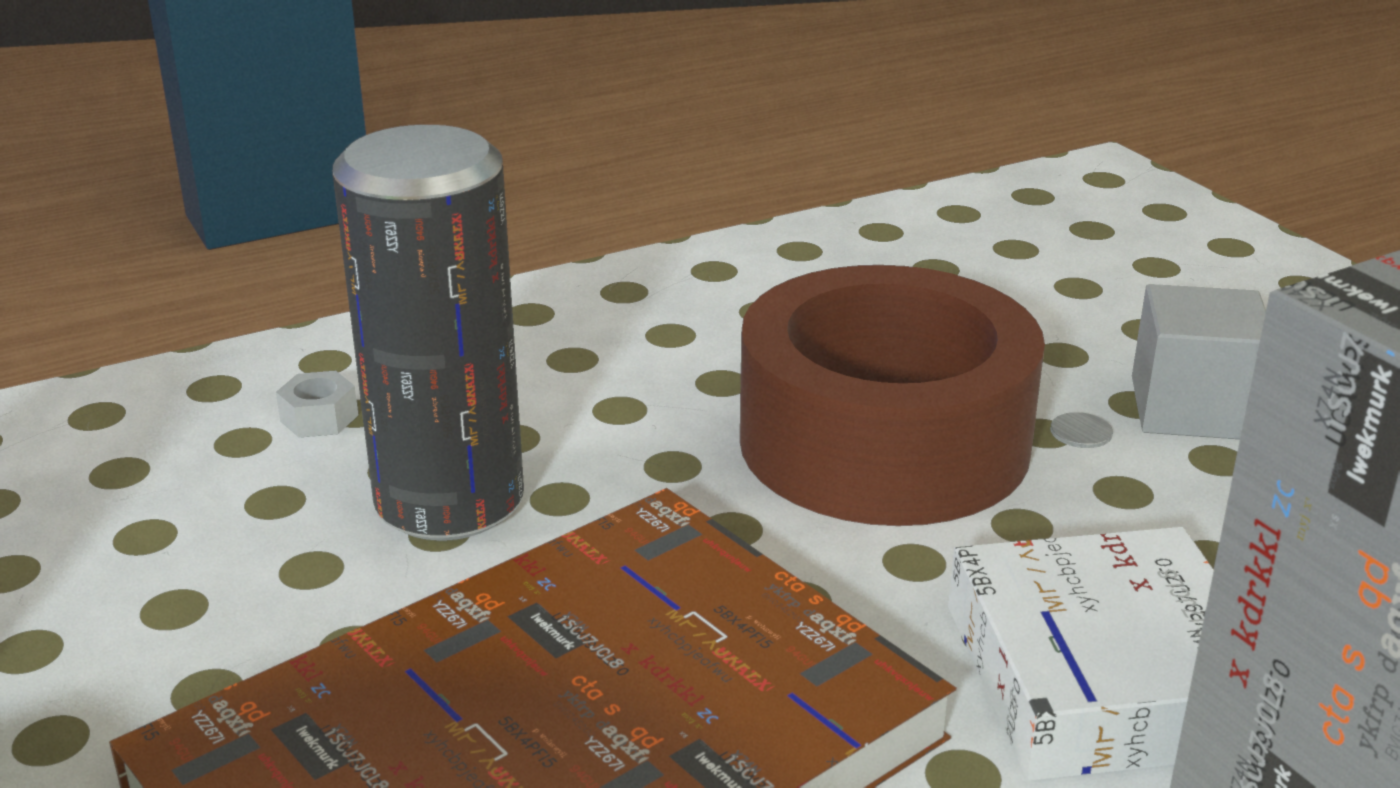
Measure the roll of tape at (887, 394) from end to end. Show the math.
Actual size ≈ 10.5 cm
Endpoints: (740, 392), (1037, 398)
Apparent size = √((1037 − 740)² + (398 − 392)²) = 297 px
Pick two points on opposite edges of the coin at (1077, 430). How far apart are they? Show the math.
Actual size ≈ 2.3 cm
Endpoints: (1051, 430), (1112, 430)
Apparent size = 1112 − 1051 = 61 px
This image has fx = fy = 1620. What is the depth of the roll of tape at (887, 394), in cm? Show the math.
Distance from the camera = focal length × actual size ÷ apparent size = 1620 × 10.5 ÷ 297 = 57.3 cm
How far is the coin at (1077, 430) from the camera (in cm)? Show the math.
Distance from the camera = focal length × actual size ÷ apparent size = 1620 × 2.3 ÷ 61 = 61.1 cm
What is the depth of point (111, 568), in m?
0.544
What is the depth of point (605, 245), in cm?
253.0
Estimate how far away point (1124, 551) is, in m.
0.511
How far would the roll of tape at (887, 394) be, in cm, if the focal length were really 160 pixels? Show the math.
Distance from the camera = focal length × actual size ÷ apparent size = 160 × 10.5 ÷ 297 = 5.7 cm
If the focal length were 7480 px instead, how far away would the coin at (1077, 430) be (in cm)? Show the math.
Distance from the camera = focal length × actual size ÷ apparent size = 7480 × 2.3 ÷ 61 = 282.0 cm
